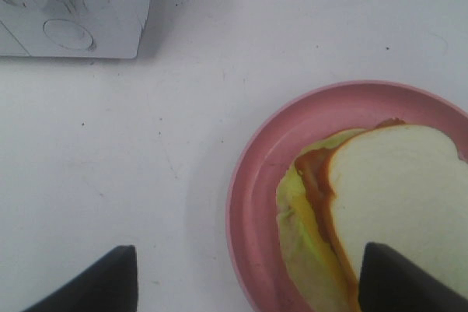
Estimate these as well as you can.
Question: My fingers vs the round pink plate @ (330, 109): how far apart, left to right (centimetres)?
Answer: 7.1 centimetres right

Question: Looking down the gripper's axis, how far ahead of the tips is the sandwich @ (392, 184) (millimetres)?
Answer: 130 millimetres

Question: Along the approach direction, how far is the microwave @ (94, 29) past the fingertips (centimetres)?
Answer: 21.8 centimetres

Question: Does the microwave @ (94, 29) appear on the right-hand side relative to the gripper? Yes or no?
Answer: No

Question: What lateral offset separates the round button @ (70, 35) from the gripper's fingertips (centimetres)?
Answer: 13.4 centimetres left

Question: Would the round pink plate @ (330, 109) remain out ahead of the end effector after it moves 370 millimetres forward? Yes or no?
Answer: No

